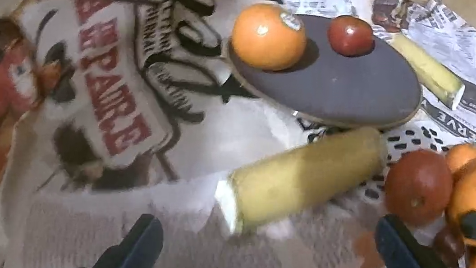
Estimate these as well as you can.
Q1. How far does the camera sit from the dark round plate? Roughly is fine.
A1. approximately 26 cm

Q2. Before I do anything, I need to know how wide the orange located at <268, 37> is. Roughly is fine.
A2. approximately 6 cm

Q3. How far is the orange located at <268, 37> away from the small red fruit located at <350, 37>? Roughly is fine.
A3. approximately 10 cm

